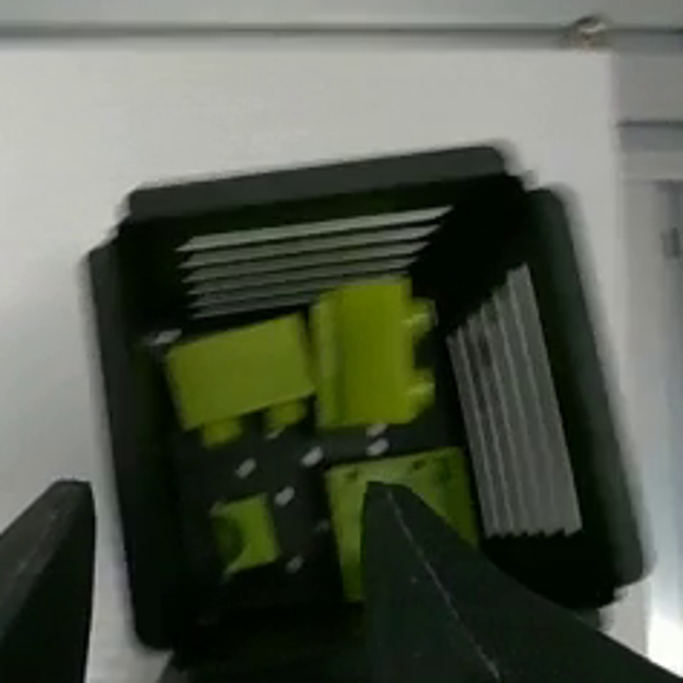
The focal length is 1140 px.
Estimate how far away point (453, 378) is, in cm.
27.8
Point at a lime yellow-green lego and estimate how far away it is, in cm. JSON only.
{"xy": [364, 324], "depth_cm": 24.8}
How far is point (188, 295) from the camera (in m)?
0.243
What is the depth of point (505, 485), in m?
0.238
